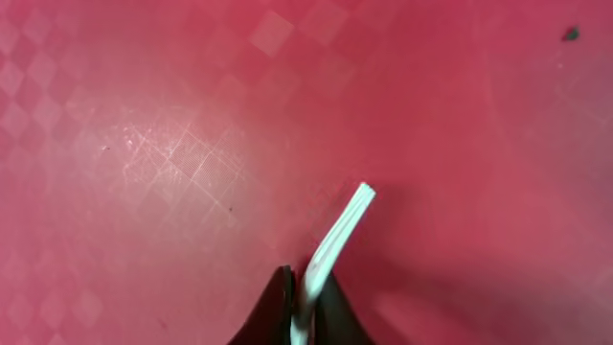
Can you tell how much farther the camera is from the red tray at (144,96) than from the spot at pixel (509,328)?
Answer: My estimate is 27 millimetres.
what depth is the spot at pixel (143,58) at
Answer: It's roughly 115 millimetres from the lens.
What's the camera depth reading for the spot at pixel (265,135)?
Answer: The camera is 104 millimetres from the spot at pixel (265,135).
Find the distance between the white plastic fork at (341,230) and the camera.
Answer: 98 millimetres or so.
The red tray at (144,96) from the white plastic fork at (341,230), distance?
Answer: About 87 millimetres apart.
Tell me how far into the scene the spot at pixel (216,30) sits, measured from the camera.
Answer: About 108 millimetres.
